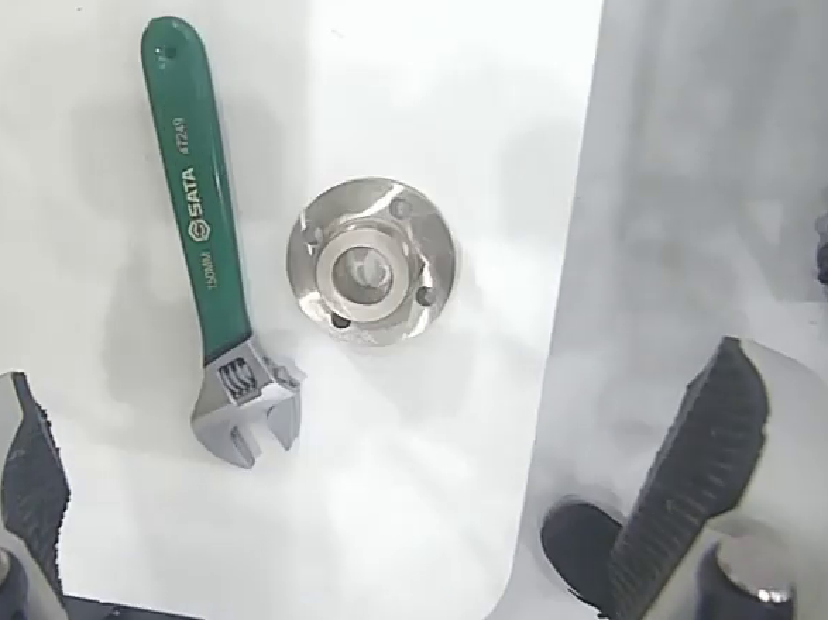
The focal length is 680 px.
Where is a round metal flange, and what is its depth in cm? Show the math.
Location: (368, 255)
Opposite edges: (287, 261), (456, 261)
Apparent span = 456 - 287 = 169 px
Physical span ≈ 5.8 cm
Depth = focal length · physical span / apparent span = 680 · 5.8 / 169 = 23.3 cm
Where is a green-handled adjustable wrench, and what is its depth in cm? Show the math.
Location: (243, 379)
Opposite edges: (193, 28), (253, 464)
Apparent span = √((253 - 193)² + (464 - 28)²) = 440 px
Physical span ≈ 15.4 cm
Depth = focal length · physical span / apparent span = 680 · 15.4 / 440 = 23.8 cm
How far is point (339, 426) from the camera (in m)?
0.253
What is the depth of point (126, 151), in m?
0.233
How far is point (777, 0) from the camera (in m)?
0.693
